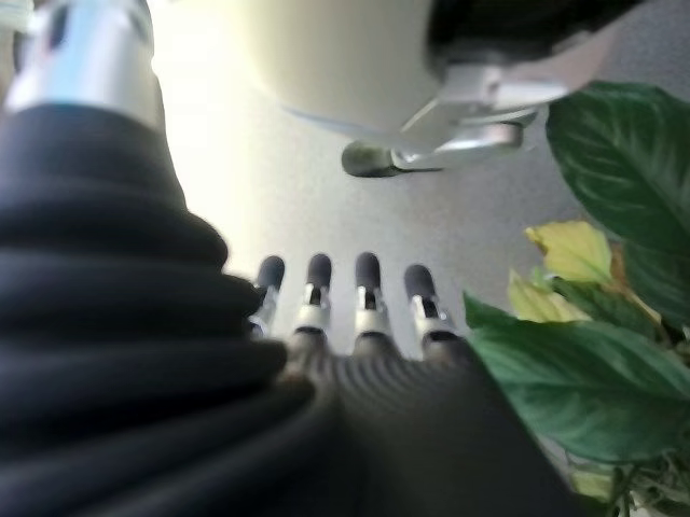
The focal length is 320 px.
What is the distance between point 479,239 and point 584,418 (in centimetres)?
44.8

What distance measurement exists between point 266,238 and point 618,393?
595 millimetres

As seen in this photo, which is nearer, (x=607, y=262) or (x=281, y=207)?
(x=607, y=262)

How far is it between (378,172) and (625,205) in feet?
1.341

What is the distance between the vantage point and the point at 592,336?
0.250 meters

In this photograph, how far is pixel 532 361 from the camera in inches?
10.04

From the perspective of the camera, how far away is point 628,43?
21.67 inches

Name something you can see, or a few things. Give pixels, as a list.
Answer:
- leafy plant (582, 312)

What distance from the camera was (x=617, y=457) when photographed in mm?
210

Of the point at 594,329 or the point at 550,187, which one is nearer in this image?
the point at 594,329

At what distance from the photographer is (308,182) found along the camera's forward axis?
0.668 m

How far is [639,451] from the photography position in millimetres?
204

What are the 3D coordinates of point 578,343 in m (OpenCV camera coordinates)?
(0.203, 0.065, 0.251)

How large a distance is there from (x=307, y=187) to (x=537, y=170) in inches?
17.02

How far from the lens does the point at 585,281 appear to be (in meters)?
0.385

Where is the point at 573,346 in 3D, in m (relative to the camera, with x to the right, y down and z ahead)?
(0.199, 0.068, 0.251)

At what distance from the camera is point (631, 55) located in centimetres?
55.2

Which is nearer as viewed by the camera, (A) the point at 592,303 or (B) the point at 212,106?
(A) the point at 592,303
